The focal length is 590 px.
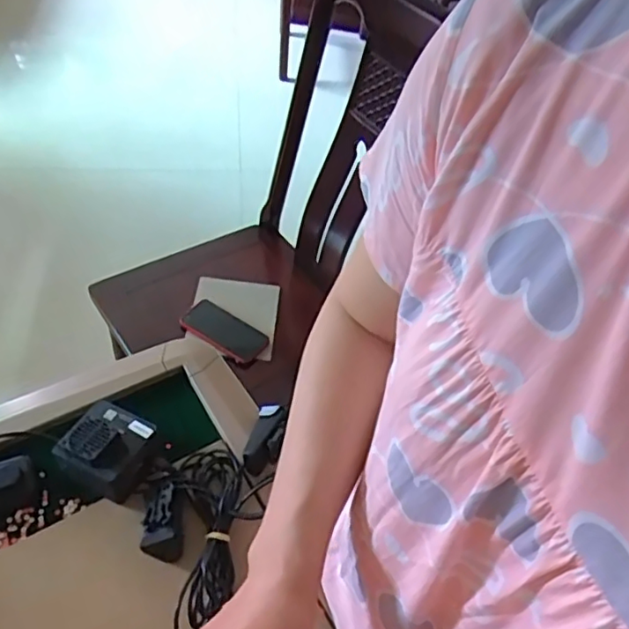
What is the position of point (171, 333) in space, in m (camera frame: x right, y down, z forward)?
(-0.303, 0.040, 1.255)

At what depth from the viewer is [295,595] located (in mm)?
355

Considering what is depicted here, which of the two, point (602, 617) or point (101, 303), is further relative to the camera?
point (101, 303)

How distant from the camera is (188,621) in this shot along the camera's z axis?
19.59 inches

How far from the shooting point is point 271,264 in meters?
1.287

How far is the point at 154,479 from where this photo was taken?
58.8 centimetres

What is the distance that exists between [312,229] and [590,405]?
964mm

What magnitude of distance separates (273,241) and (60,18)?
185.7 cm

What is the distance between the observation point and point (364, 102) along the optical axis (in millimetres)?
996

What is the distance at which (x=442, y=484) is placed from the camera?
31.2 centimetres

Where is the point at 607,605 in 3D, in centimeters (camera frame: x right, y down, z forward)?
(12.1, 12.1, 24.5)

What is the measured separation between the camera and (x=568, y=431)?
0.825ft

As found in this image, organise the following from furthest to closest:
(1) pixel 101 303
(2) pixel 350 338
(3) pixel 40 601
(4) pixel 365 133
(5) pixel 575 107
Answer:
(1) pixel 101 303 > (4) pixel 365 133 > (3) pixel 40 601 > (2) pixel 350 338 > (5) pixel 575 107

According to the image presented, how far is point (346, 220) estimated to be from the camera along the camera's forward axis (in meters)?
1.121

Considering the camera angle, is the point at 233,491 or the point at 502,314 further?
the point at 233,491

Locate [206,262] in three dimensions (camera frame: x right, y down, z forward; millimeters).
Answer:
(-224, -107, 1228)

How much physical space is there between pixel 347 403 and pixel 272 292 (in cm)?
80.9

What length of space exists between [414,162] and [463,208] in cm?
4.1

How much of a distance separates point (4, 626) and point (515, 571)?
1.469 ft

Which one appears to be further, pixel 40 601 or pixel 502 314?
pixel 40 601

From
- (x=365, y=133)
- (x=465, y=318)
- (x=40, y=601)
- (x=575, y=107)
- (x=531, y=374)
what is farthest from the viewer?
(x=365, y=133)

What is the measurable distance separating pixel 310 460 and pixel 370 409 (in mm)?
55

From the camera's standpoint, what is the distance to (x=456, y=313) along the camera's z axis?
297 millimetres
